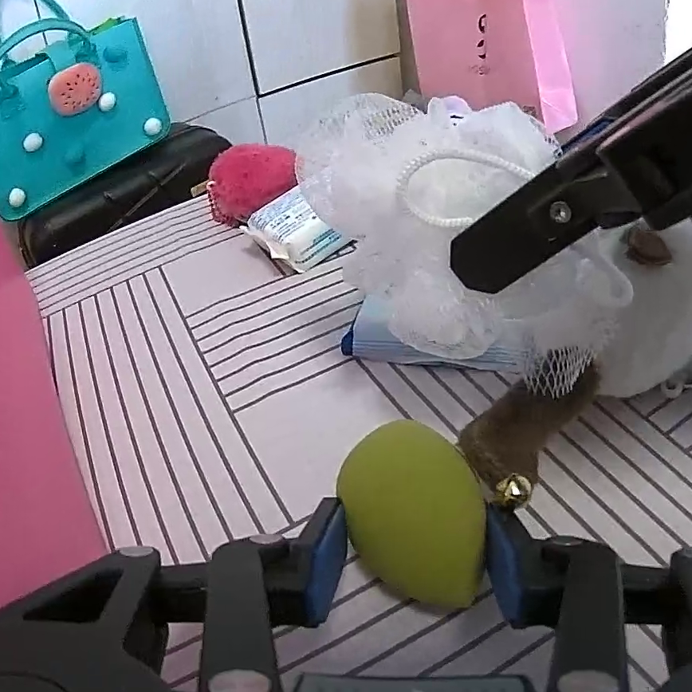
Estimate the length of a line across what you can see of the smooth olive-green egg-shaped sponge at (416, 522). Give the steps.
True size: about 5.1 cm
Endpoints: (389, 423), (440, 606)
Size in pixels = sqrt((440 - 389)^2 + (606 - 423)^2) = 190 px
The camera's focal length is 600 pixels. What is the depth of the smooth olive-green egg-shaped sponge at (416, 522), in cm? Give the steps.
Distance = focal length * true size / size in pixels = 600 * 5.1 / 190 = 16.1 cm
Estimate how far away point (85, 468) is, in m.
0.208
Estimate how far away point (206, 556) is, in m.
0.179
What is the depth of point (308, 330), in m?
0.260
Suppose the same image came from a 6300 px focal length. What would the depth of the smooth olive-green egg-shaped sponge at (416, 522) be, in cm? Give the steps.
Distance = focal length * true size / size in pixels = 6300 * 5.1 / 190 = 169.1 cm
